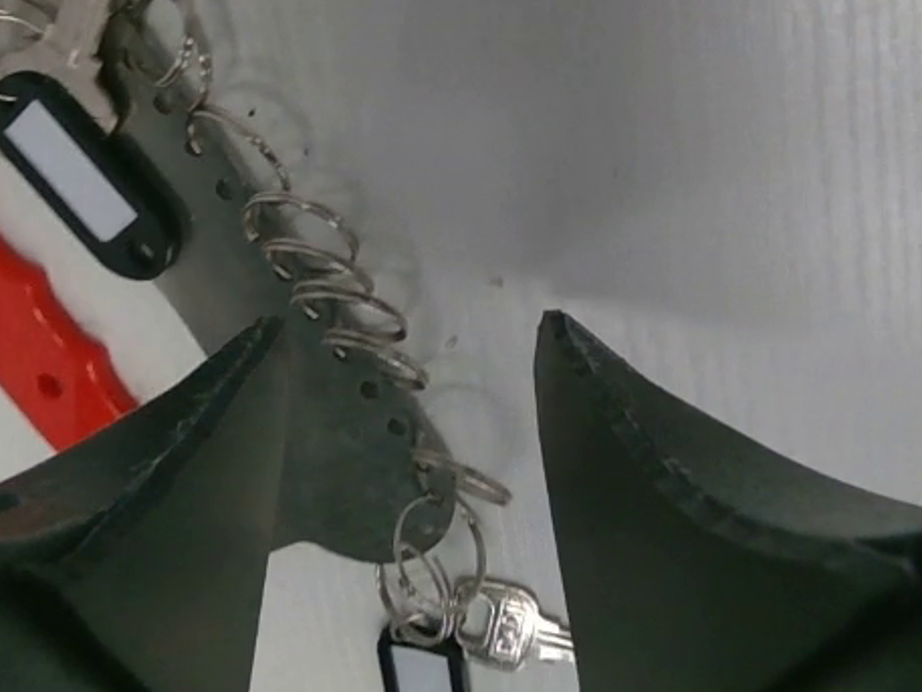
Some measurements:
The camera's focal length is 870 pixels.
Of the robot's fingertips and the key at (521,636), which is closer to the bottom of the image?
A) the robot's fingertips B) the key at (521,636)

B

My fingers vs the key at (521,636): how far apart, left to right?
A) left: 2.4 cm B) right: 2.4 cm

B

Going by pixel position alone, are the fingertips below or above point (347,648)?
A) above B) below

A

